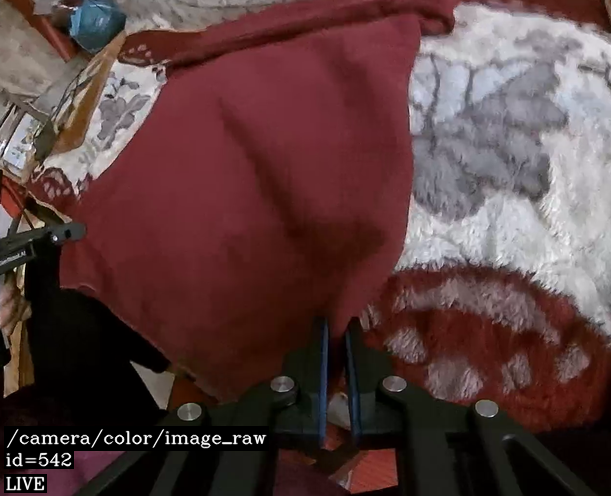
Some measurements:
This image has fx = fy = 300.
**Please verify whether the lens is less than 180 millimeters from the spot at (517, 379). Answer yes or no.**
Yes

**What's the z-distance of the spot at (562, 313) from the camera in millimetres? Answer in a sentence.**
In this image, the depth of the spot at (562, 313) is roughly 96 millimeters.

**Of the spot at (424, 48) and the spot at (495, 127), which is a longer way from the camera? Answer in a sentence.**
Comparing the spot at (424, 48) with the spot at (495, 127), the object at greater depth is the spot at (424, 48).

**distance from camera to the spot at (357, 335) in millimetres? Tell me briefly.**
The spot at (357, 335) is at a depth of 107 millimeters.

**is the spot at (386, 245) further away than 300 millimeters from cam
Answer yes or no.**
No

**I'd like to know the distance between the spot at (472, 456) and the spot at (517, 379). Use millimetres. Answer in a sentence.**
Taking depth into account, the spot at (472, 456) and the spot at (517, 379) are 75 millimeters apart.

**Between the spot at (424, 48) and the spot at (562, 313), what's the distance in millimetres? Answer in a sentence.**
The straight-line distance between the spot at (424, 48) and the spot at (562, 313) is 215 millimeters.

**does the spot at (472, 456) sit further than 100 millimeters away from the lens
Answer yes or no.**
No

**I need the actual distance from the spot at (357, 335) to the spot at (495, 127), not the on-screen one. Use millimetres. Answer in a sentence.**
Between the spot at (357, 335) and the spot at (495, 127), the distance is 139 millimeters.

